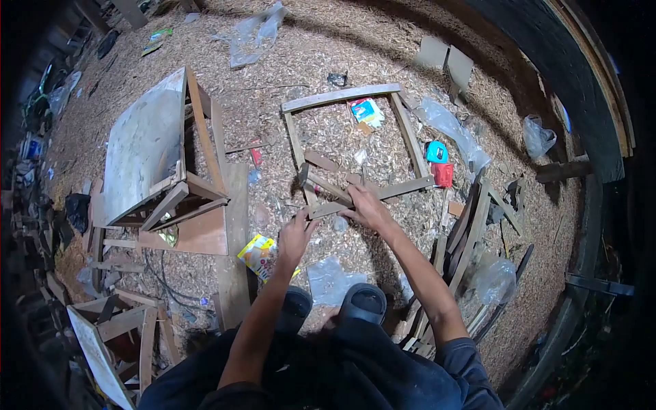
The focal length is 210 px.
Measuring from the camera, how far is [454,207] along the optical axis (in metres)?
0.570

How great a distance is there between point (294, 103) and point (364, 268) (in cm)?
48.3

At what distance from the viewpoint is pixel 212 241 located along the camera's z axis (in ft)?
1.596

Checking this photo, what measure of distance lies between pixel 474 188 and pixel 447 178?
0.137 meters

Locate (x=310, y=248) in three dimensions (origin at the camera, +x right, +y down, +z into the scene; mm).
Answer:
(-33, 116, 560)

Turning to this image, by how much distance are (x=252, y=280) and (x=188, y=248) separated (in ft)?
0.676

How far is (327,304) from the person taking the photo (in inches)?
21.35

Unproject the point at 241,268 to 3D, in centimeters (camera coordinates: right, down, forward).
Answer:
(-21.8, 16.9, 51.5)

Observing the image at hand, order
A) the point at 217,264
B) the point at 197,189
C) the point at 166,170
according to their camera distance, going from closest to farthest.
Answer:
the point at 166,170 < the point at 197,189 < the point at 217,264

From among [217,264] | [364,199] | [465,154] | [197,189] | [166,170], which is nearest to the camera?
[166,170]

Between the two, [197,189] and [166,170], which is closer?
[166,170]

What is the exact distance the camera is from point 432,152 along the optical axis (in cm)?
55.3

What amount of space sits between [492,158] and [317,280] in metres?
0.763

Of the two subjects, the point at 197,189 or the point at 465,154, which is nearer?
the point at 197,189

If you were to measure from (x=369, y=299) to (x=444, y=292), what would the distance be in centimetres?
21.1

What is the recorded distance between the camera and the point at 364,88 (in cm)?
53.0

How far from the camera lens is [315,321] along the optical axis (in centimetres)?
53.3

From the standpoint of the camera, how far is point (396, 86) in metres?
0.528

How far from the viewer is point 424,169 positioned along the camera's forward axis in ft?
1.769

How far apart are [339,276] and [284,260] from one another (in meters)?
0.168

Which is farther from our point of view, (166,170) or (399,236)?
(399,236)

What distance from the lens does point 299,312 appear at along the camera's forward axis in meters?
0.481

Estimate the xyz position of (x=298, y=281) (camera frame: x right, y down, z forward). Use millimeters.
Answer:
(-65, 207, 546)
